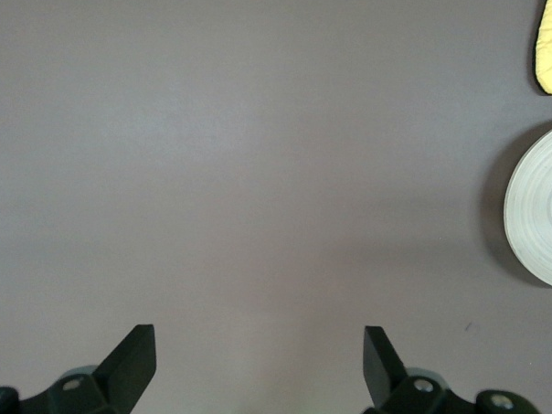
Input: Pixel (x=242, y=261) is how far from the camera, in centimetres? Number only.
Output: 65.1
Input: In this picture, how far from the camera is pixel (x=444, y=382), in centimetres? Number only.
Output: 65.9
Input: Quick one: depth of pixel (x=15, y=277), in centimetres? Number only.
Output: 68.6
